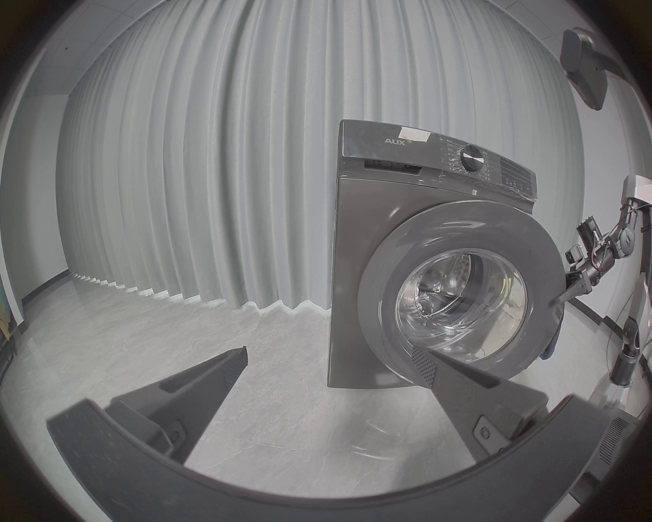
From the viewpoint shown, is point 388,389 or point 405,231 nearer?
point 405,231

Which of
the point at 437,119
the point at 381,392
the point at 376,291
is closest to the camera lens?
the point at 376,291

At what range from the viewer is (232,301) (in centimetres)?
101.8

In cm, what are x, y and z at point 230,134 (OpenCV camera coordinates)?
(-49.8, -65.5, 72.8)

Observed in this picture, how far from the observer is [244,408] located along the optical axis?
0.483 meters

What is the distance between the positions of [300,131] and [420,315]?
951mm

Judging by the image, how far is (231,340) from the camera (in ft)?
2.593

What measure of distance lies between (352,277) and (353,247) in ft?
0.243

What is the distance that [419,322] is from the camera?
0.487 metres

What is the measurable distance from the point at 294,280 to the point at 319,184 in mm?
545

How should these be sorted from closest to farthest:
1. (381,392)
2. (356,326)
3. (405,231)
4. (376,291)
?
(405,231) < (376,291) < (356,326) < (381,392)

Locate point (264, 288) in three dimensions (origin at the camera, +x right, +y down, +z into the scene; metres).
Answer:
(-0.372, 0.173, 1.031)

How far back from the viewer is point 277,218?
0.889 m

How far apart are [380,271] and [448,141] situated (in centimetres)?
32.8

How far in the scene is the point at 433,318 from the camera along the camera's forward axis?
0.500 metres

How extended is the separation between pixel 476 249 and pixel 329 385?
649mm

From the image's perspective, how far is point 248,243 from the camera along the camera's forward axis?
0.921 m

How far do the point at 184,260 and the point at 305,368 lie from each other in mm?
993

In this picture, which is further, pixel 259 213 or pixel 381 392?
pixel 259 213

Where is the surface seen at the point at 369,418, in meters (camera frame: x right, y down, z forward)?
(0.154, 0.551, 0.475)

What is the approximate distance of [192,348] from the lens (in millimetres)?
695

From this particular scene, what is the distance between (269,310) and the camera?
106.1cm

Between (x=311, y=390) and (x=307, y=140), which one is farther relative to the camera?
(x=307, y=140)
